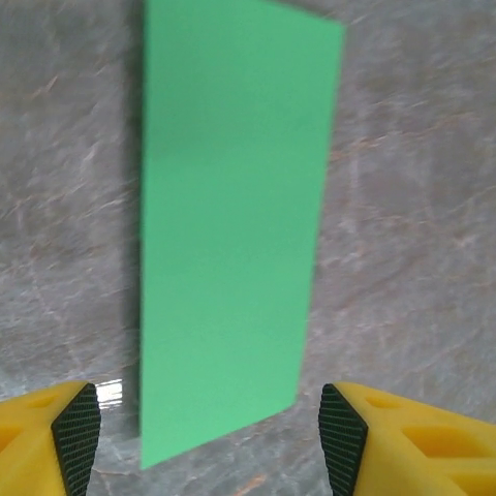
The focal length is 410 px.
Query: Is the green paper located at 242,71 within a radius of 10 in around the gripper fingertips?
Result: Yes.
